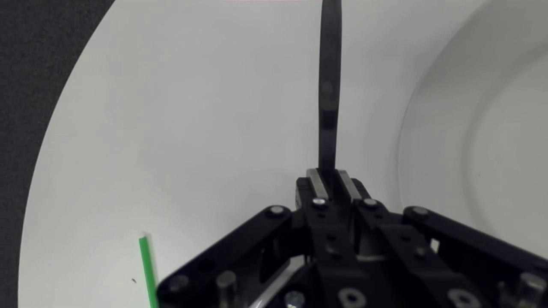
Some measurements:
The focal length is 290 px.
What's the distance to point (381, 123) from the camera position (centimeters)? In this image, the depth of point (381, 123) is roughly 22.8 centimeters.
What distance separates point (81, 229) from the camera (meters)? From where the picture was taken, point (81, 229) is about 0.382 meters away.
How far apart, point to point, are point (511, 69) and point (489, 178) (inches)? distance from point (511, 69) to point (489, 178) is roughly 2.8 inches
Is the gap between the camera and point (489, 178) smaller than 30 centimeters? Yes
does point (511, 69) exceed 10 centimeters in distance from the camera Yes
